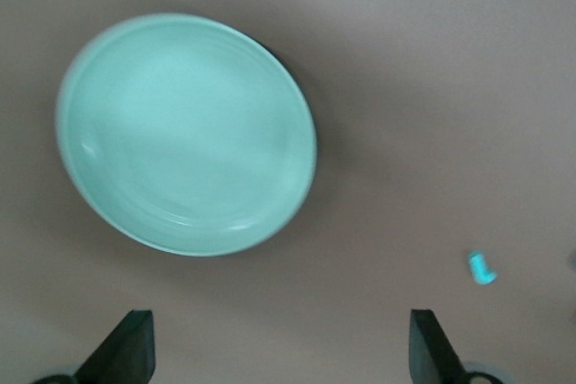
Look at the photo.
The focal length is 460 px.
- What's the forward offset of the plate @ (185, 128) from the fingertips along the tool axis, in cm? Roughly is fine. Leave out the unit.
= 21
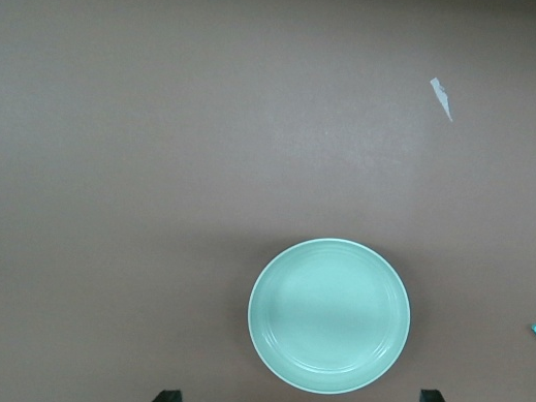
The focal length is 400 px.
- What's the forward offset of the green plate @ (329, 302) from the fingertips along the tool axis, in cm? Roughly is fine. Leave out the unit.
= 34
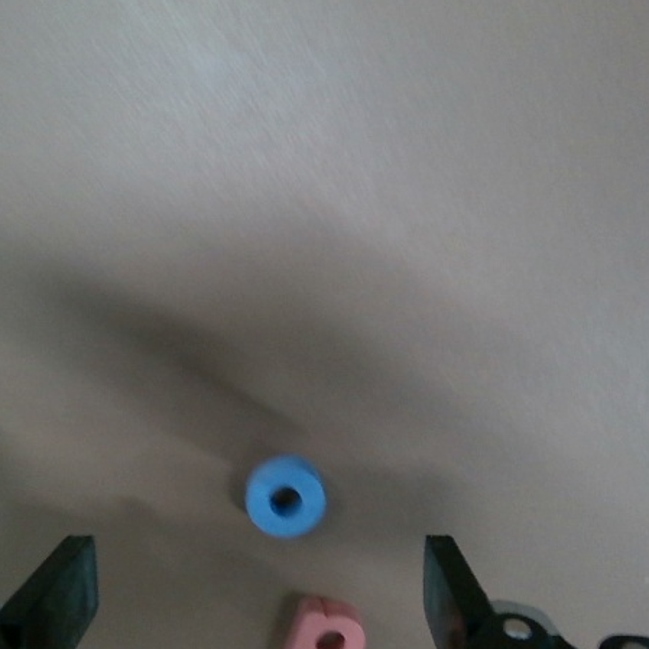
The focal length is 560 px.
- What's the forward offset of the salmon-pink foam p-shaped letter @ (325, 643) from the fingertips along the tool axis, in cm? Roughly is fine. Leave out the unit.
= 3
